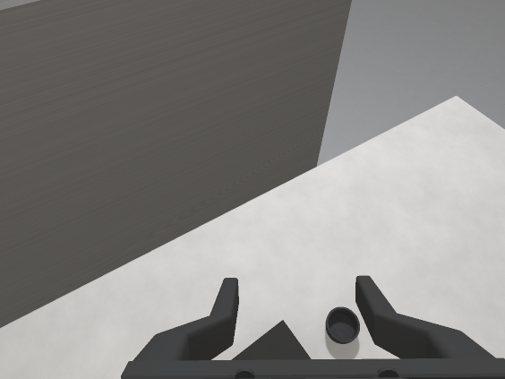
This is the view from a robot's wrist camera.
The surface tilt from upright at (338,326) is 90°.
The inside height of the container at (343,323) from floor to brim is 1.4cm.
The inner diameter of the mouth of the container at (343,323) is 3.0cm.
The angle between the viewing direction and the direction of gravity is 34°.
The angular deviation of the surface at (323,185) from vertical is 90°.
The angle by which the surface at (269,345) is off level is 0°.
